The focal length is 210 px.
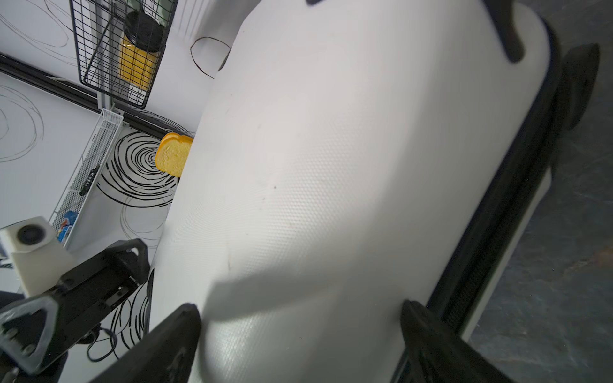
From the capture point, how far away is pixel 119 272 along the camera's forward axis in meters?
0.299

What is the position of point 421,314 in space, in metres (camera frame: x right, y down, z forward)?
(0.046, 0.044, 0.082)

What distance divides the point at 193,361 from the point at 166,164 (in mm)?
619

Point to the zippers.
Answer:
[491, 238]

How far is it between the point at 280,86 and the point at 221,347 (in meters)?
0.114

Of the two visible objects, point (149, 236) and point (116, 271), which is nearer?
point (116, 271)

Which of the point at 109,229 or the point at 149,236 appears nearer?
the point at 109,229

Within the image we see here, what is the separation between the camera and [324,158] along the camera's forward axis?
7.8cm

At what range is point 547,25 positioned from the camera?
87 mm

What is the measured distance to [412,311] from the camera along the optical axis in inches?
3.44

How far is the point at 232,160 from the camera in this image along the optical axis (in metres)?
0.128

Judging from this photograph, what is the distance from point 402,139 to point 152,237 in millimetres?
887

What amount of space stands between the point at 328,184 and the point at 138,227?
0.862 meters

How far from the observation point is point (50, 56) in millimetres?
571

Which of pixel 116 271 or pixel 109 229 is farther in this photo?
pixel 109 229

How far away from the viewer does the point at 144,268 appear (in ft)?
1.037

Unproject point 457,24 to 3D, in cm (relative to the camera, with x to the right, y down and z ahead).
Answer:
(5.2, -5.1, 7.0)

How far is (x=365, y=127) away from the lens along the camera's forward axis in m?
0.074
